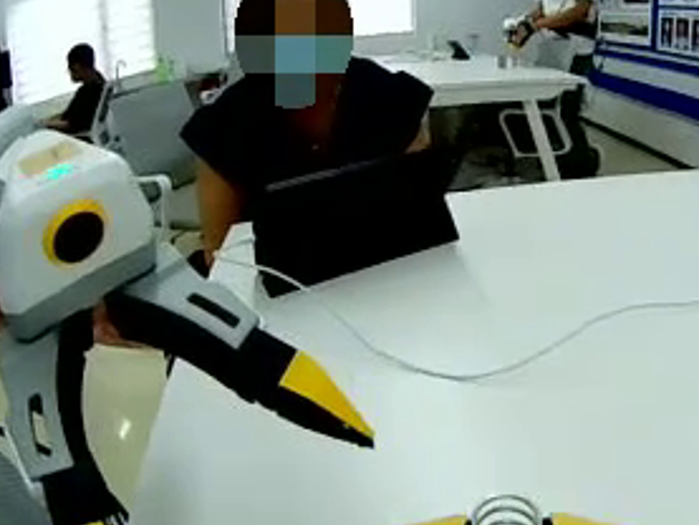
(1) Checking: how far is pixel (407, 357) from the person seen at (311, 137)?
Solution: 551 millimeters
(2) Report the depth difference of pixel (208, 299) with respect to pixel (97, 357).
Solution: -1796 millimeters
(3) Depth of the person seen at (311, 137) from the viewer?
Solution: 879 millimeters
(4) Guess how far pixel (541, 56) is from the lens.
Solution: 2571 millimeters
